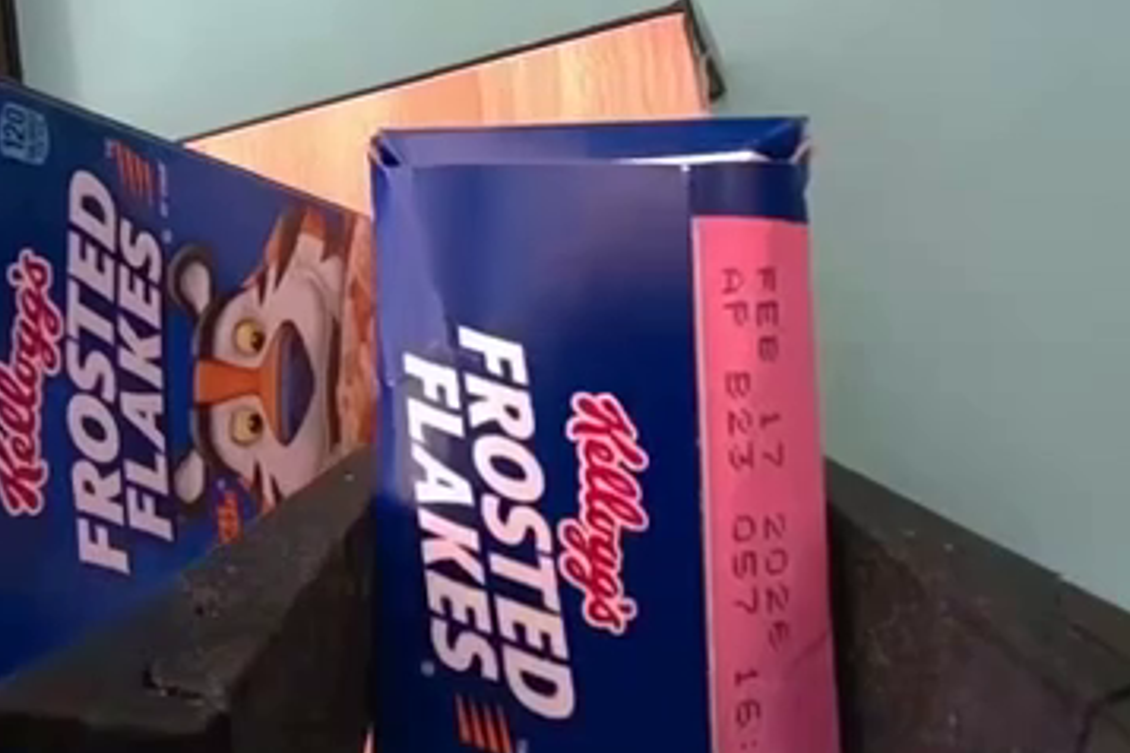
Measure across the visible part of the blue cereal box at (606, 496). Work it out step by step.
Actual size ≈ 3.7 cm
Opposite edges: (378, 496), (821, 496)
Size in pixels = 821 - 378 = 443 px
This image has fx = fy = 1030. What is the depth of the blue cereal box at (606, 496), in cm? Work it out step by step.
Depth = focal length * actual size / size in pixels = 1030 * 3.7 / 443 = 8.6 cm
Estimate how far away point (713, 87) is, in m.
0.252
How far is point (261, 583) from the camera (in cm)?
7.4
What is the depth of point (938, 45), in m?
0.238
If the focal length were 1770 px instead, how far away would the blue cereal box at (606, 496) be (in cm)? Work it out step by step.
Depth = focal length * actual size / size in pixels = 1770 * 3.7 / 443 = 14.8 cm
